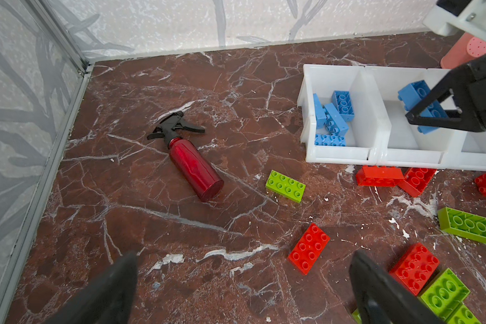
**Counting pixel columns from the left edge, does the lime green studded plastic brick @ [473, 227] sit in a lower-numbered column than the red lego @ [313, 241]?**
no

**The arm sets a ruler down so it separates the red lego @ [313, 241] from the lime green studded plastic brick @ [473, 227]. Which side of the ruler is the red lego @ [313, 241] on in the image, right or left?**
left

